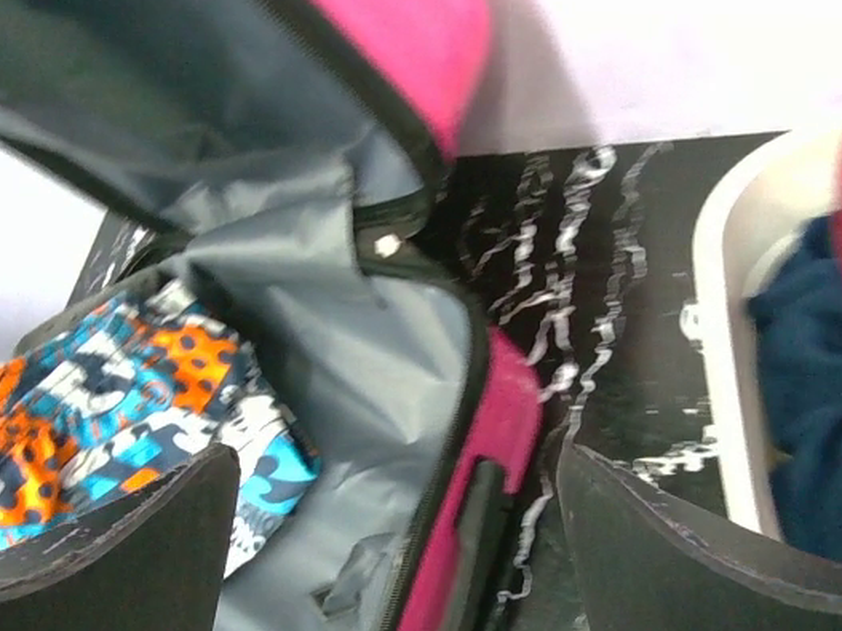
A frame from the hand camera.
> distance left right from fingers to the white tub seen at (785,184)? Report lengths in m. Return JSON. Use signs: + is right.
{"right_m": 0.205}
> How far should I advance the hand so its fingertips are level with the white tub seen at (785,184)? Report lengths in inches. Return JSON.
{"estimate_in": 8.2}
